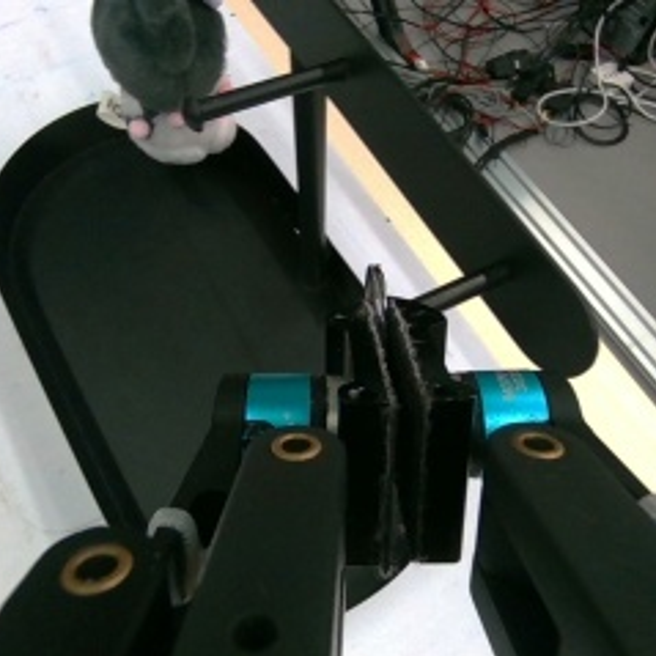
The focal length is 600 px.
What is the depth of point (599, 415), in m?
0.321
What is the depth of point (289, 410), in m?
0.087
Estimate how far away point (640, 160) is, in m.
1.236
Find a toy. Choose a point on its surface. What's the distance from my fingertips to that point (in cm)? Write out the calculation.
Where the fingertips would meet: pixel (365, 363), depth ≈ 11.2 cm
Toy: pixel (157, 37), depth ≈ 22.4 cm
Ahead = object depth - fingertip depth = 22.4 - 11.2 = 11.2 cm
Right of the fingertips ≈ -6.9 cm
Down from the fingertips ≈ -11.7 cm
Total distance = sqrt(ahead^2 + right^2 + down^2) = sqrt(11.2^2 + (-6.9)^2 + (-11.7)^2) = 17.6 cm
